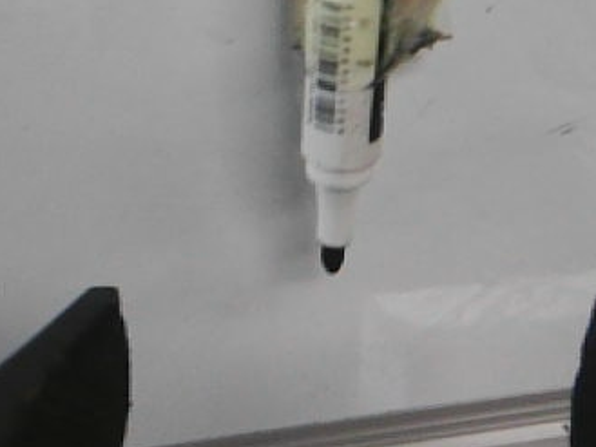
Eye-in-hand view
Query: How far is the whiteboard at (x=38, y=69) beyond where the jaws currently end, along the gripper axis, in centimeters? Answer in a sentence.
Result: The forward offset of the whiteboard at (x=38, y=69) from the gripper's fingertips along the tool axis is 6.2 cm.
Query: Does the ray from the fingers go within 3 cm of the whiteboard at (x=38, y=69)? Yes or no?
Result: No.
